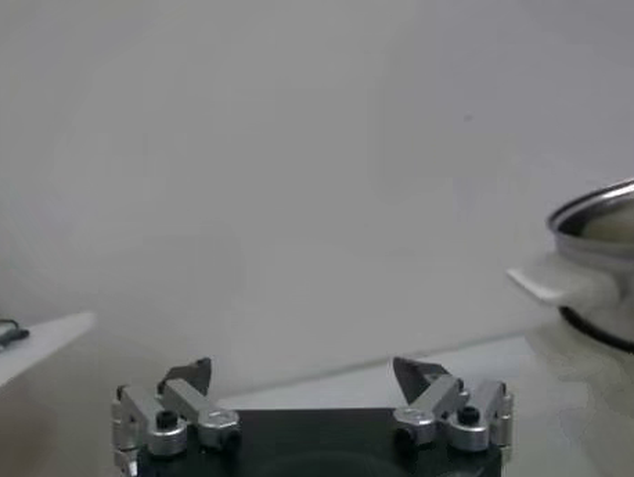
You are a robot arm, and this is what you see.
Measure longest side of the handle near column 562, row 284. about 70 mm
